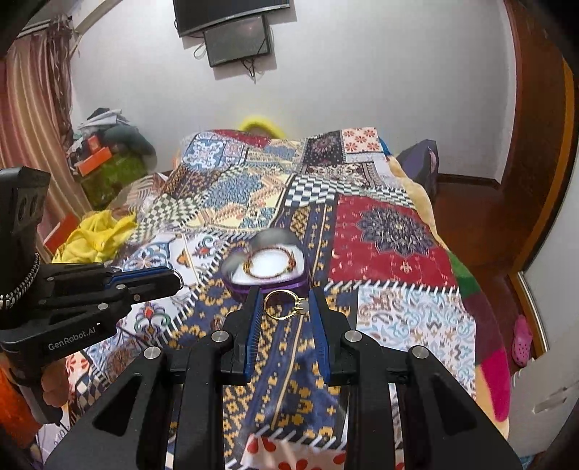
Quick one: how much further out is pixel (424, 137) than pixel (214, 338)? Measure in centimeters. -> 115.7 centimetres.
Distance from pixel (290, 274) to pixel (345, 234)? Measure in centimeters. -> 11.2 centimetres.
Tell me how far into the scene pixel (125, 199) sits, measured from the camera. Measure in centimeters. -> 101.9 centimetres.
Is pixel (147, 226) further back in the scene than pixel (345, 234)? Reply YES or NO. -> YES.
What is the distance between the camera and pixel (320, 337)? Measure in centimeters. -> 8.5 centimetres.
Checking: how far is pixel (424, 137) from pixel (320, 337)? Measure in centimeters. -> 169.9 centimetres.
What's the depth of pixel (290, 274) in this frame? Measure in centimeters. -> 21.9 centimetres.
